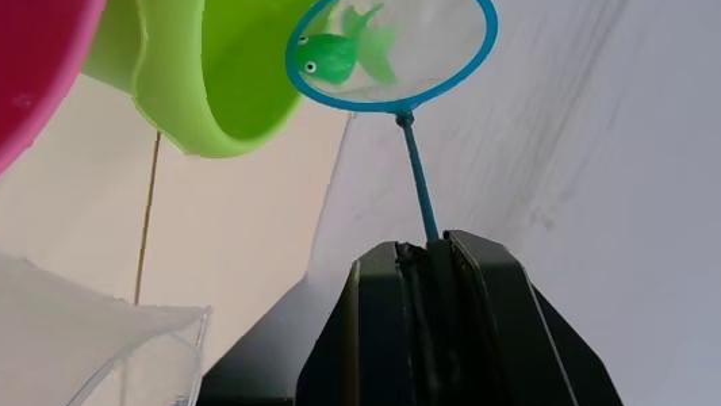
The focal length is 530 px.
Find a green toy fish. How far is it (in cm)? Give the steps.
Pixel: (326, 56)
Opposite edges: (297, 45), (392, 43)
Size in the image = √((392 − 297)² + (45 − 43)²) = 95 px
Actual size ≈ 3.5 cm
Depth = focal length × actual size / size in the image = 530 × 3.5 / 95 = 19.5 cm
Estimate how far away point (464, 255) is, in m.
0.076
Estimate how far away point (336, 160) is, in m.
0.681
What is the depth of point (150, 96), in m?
0.169
